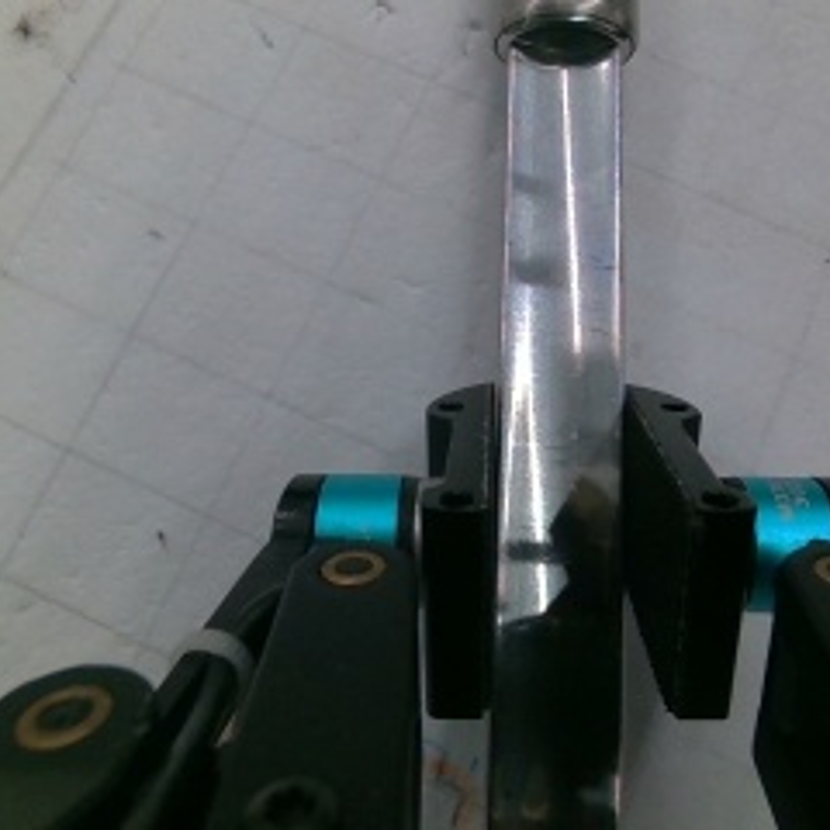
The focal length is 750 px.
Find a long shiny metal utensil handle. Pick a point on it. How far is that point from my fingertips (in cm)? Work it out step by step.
Where the fingertips would meet: at (553, 457), depth: about 11.2 cm
Long shiny metal utensil handle: at (558, 603), depth: about 8.6 cm
Forward = object depth - fingertip depth = 8.6 - 11.2 = -2.6 cm
Right of the fingertips: about -0.2 cm
Down from the fingertips: about 1.5 cm
Distance = sqrt(forward^2 + right^2 + down^2) = sqrt((-2.6)^2 + (-0.2)^2 + 1.5^2) = 3.0 cm
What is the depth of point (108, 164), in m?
0.12
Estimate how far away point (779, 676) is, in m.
0.07
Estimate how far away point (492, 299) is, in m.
0.11
